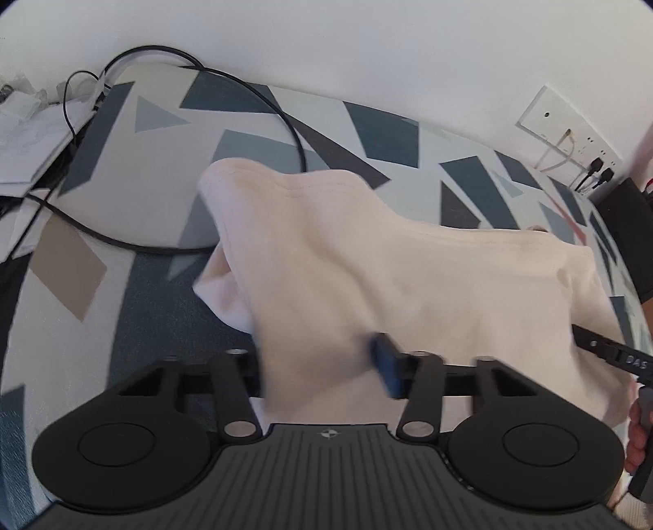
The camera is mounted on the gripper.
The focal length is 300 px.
Nearer to camera: the spot at pixel column 295, row 80, or the spot at pixel column 213, row 236?
Answer: The spot at pixel column 213, row 236.
How far off is the spot at pixel column 81, row 200 from whoever took this picture? No need to be exact.
Answer: Around 164 mm.
Tell me the distance from the camera to the spot at pixel column 403, row 202. No need to be exact.
Answer: Around 261 mm.
which one closer to camera, the spot at pixel column 418, row 150 or the spot at pixel column 559, row 410?
Answer: The spot at pixel column 559, row 410.
i need the depth for the spot at pixel column 406, row 25
No need to be exact.
Answer: Around 254 mm.
